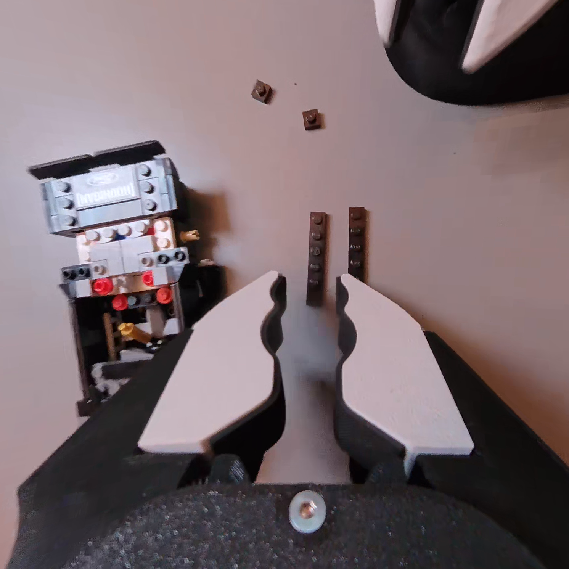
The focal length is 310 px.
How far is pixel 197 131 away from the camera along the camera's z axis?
175mm

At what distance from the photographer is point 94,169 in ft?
0.510

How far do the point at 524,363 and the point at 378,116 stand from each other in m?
0.143

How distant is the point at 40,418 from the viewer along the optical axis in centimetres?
18.8

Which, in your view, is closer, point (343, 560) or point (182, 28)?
point (343, 560)

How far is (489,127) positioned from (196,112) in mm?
150

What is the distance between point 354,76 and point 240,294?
129 mm

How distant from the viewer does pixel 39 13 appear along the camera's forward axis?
195 mm

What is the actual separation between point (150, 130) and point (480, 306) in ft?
0.647

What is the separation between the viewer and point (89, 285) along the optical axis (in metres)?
0.154

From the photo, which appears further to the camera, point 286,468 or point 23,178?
point 23,178

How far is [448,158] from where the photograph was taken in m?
0.148

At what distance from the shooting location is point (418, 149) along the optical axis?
151mm

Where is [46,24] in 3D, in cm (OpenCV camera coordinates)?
(-13.0, -14.3, 19.4)

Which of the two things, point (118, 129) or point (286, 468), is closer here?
point (286, 468)

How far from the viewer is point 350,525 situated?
0.147 feet

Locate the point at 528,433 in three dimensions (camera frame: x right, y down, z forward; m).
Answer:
(0.053, 0.032, 0.060)

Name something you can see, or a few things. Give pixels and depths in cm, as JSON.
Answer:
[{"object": "part-built black car", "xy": [121, 262], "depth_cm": 15.4}]
